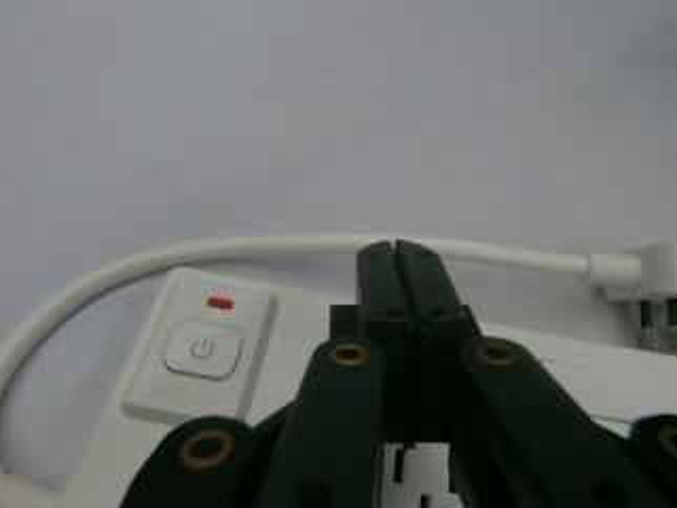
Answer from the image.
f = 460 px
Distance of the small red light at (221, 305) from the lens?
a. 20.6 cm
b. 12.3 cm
b. 12.3 cm

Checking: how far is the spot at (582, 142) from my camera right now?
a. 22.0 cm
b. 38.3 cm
a. 22.0 cm

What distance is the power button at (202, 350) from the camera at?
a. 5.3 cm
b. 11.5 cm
b. 11.5 cm

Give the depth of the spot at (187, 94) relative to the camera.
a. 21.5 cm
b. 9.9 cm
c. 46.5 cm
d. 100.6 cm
a. 21.5 cm

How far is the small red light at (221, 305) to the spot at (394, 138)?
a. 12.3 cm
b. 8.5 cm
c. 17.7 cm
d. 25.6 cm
a. 12.3 cm

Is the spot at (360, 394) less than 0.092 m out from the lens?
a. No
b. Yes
b. Yes

